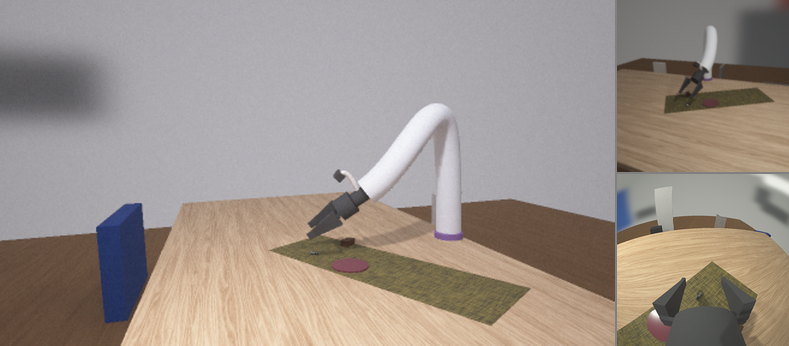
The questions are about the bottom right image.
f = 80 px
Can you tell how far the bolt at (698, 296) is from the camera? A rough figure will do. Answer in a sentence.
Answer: Relative to the camera, the bolt at (698, 296) sits at a depth of 20 cm.
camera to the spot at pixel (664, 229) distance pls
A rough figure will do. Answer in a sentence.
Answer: The photo places the spot at pixel (664, 229) at a depth of 137 cm.
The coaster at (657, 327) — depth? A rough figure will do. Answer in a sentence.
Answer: The camera sees the coaster at (657, 327) at a depth of 12 cm.
